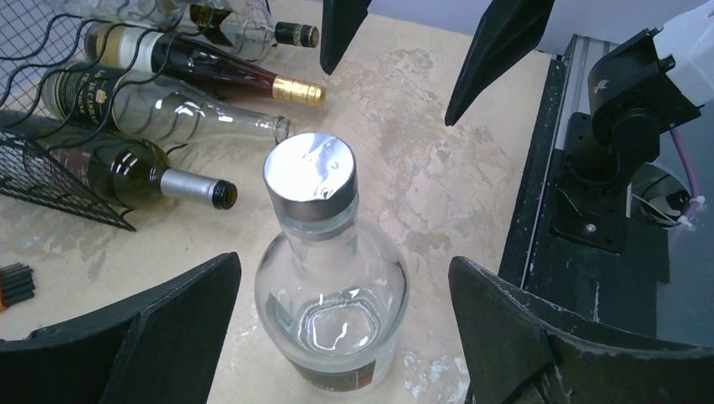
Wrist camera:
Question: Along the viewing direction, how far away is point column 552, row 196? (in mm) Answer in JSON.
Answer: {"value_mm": 409}

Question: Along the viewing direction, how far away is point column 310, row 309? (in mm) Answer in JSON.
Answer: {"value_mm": 187}

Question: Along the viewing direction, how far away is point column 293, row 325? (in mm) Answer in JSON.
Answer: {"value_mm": 192}

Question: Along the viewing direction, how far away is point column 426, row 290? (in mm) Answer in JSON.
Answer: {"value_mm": 349}

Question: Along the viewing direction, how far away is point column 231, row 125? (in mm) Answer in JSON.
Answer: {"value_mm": 401}

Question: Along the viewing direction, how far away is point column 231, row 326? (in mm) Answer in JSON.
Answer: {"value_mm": 331}

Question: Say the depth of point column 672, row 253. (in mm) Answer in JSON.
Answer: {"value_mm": 362}

